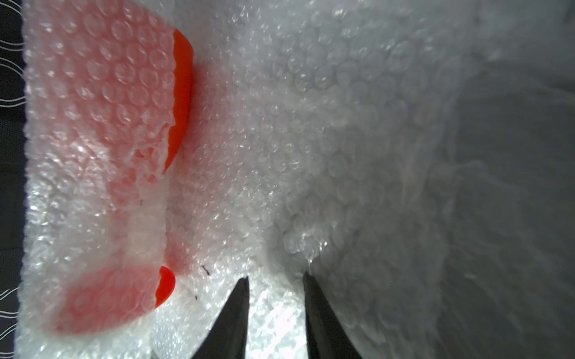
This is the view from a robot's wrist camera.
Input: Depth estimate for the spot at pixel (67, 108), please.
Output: 8.0 centimeters
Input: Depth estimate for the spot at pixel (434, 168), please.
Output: 7.1 centimeters
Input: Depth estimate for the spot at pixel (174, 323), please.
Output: 16.3 centimeters
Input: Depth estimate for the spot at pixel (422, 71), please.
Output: 7.3 centimeters
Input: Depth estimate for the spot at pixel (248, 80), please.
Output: 12.3 centimeters
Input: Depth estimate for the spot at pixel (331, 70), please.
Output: 9.3 centimeters
